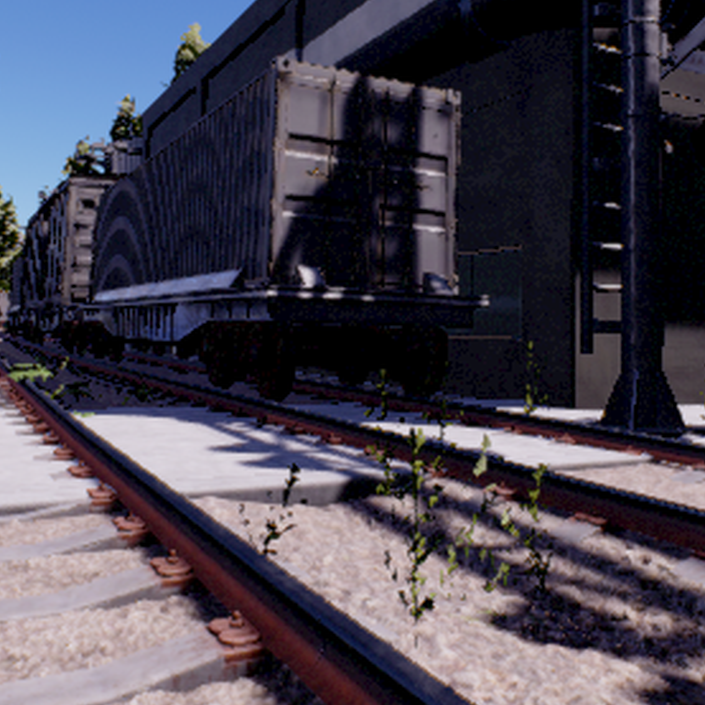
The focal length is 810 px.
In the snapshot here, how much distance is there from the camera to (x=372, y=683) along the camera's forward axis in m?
2.32

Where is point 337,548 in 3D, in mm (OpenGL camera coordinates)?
(-60, -962, -4353)

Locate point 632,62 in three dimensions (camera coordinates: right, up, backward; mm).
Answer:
(3190, 3310, -8688)

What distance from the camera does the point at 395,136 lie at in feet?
32.3

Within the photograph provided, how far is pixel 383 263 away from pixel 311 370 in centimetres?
1045

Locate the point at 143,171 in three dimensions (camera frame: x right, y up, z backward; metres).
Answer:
(-3.95, 3.54, -15.50)

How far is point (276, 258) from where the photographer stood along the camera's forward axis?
9226 mm

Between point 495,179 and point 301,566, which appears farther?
point 495,179

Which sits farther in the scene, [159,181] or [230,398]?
[159,181]

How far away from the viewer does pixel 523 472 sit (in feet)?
17.7

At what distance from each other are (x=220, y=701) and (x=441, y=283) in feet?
25.1

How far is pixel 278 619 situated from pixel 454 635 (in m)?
0.66

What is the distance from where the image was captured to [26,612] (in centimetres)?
329

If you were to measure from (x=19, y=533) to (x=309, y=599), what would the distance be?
2.40 meters

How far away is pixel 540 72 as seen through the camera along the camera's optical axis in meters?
11.9

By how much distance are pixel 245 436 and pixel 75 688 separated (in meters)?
5.26

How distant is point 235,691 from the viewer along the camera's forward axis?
8.69 ft

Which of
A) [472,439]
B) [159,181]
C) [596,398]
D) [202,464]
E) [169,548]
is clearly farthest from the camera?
[159,181]

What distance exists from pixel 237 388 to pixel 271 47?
13.1 m

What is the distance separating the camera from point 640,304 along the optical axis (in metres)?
8.74

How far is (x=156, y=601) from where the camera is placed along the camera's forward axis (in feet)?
11.3

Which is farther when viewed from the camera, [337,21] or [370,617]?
[337,21]

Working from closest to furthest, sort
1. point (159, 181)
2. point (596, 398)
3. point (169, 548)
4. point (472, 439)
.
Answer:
1. point (169, 548)
2. point (472, 439)
3. point (596, 398)
4. point (159, 181)
